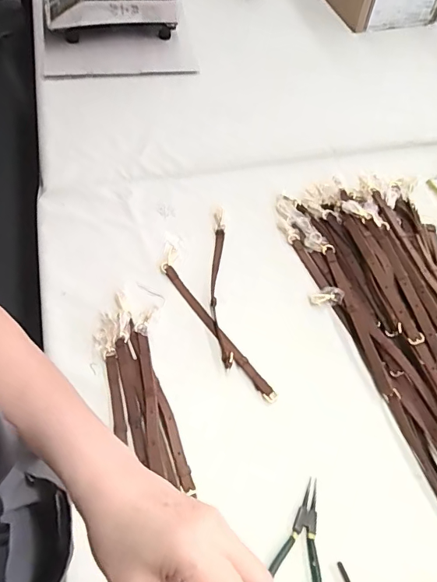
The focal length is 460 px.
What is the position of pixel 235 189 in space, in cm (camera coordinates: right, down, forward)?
(3.3, -19.8, 90.0)

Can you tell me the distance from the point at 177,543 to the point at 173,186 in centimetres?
71.9

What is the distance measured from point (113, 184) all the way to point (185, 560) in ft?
2.43

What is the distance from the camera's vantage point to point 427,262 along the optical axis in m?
0.79

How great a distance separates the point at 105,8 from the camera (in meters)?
1.00

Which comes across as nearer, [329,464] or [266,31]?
[329,464]

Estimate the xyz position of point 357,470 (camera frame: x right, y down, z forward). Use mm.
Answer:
(201, 261, 676)

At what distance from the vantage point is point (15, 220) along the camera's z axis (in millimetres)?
2104

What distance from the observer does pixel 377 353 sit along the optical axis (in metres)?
0.75

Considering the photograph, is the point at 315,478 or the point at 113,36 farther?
the point at 113,36

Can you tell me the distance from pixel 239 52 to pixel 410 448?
46.96 inches

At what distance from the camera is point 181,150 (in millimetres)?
927

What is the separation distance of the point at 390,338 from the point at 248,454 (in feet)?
0.96

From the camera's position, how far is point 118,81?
1.04 meters

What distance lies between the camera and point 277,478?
0.67m

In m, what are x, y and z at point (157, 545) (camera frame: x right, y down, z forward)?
(-0.035, 0.146, 0.267)

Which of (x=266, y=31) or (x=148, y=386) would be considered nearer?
(x=148, y=386)

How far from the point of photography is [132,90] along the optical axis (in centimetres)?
102.9

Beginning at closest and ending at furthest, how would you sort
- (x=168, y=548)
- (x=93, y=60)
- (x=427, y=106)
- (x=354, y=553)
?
(x=168, y=548), (x=354, y=553), (x=93, y=60), (x=427, y=106)

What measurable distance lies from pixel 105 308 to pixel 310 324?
1.131ft

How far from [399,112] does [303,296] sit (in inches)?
29.65

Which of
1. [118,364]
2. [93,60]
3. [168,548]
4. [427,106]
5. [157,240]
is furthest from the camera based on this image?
[427,106]

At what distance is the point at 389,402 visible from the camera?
72.8cm
